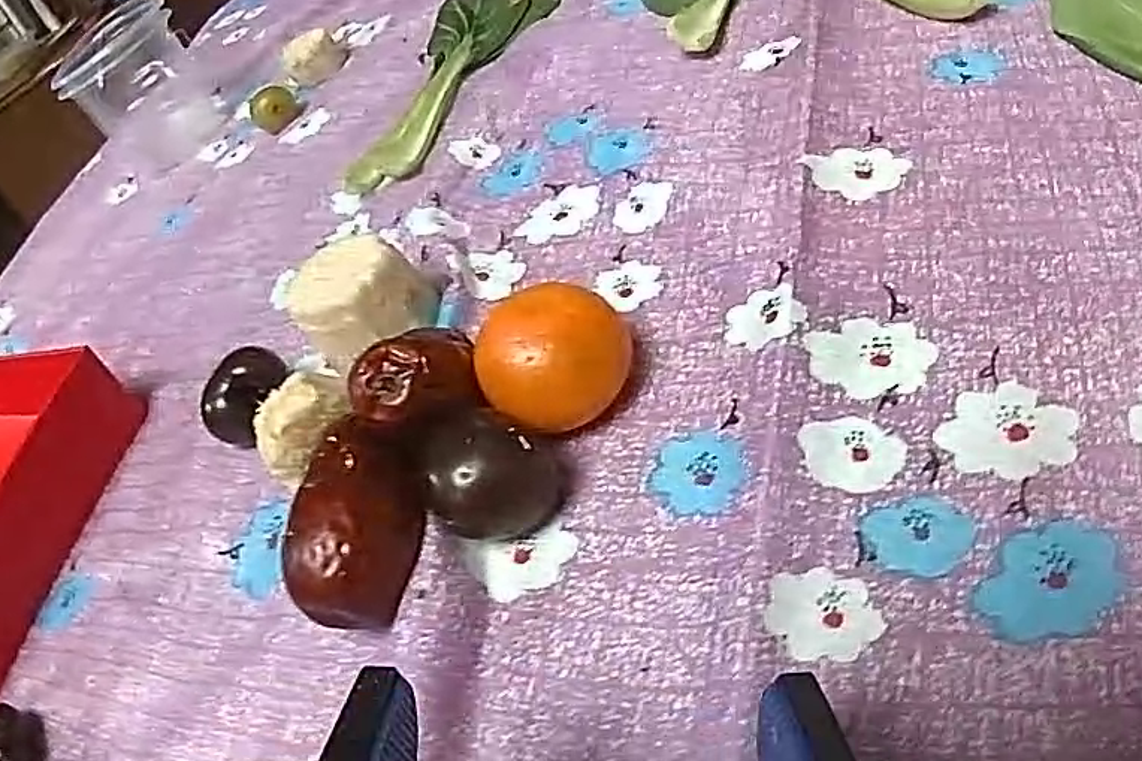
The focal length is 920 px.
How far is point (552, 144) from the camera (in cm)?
28.7
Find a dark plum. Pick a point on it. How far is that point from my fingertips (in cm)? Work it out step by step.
Where the fingertips would meet: pixel (588, 706), depth ~ 12.9 cm
Dark plum: pixel (488, 477), depth ~ 18.2 cm
Forward = object depth - fingertip depth = 18.2 - 12.9 = 5.3 cm
Right of the fingertips ~ -2.0 cm
Down from the fingertips ~ -3.2 cm
Straight-line distance = sqrt(forward**2 + right**2 + down**2) = sqrt(5.3**2 + (-2.0)**2 + (-3.2)**2) = 6.5 cm
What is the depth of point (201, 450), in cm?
26.4
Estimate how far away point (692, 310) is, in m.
0.217
